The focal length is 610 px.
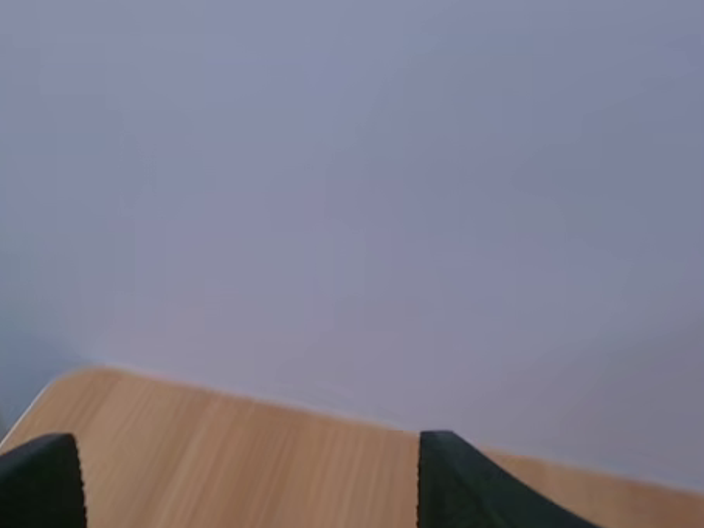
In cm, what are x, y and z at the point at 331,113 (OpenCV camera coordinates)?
(-1.2, -8.6, 35.2)

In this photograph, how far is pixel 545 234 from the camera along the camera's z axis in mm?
370

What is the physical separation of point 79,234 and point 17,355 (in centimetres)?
19.0

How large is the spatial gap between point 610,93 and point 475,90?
6.6 cm

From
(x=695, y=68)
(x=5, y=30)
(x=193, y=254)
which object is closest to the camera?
(x=695, y=68)

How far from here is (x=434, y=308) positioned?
0.410 m

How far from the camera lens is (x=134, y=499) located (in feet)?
1.247

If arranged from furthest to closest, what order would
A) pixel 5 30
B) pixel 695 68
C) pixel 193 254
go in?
pixel 193 254, pixel 5 30, pixel 695 68

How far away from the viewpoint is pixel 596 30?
0.294m

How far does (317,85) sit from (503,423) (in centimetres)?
27.3

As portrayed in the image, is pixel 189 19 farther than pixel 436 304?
No

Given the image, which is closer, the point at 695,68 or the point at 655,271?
the point at 695,68

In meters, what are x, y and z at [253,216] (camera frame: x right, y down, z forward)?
(-0.066, -0.032, 0.402)

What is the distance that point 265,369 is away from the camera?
18.52 inches

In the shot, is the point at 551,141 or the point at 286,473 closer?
the point at 551,141

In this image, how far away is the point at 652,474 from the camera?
417 millimetres

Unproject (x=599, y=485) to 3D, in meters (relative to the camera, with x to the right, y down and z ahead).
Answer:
(0.167, 0.151, 0.407)

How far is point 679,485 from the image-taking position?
413 mm

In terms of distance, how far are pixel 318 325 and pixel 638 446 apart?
0.799 feet

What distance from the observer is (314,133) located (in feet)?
1.188

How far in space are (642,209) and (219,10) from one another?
0.257 meters

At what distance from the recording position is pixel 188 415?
430 mm

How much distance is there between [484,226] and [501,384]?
0.124 meters
